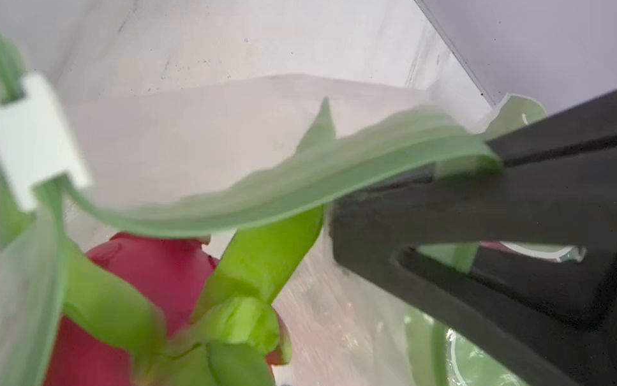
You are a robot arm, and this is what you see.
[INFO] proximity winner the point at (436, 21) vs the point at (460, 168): the point at (460, 168)
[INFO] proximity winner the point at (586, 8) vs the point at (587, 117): the point at (587, 117)
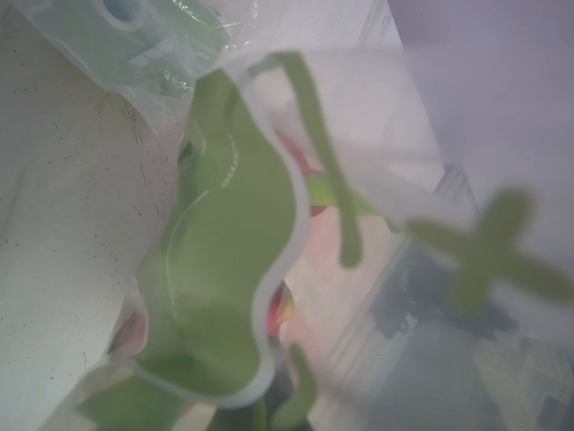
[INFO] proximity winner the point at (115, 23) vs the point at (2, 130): the point at (2, 130)
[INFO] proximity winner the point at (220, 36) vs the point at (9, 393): the point at (9, 393)
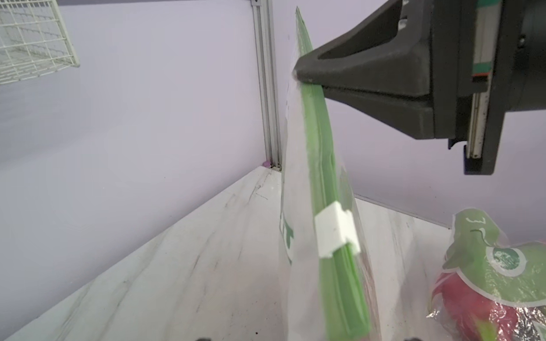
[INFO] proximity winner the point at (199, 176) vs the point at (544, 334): the point at (544, 334)
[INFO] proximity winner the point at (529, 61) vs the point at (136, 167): the point at (529, 61)
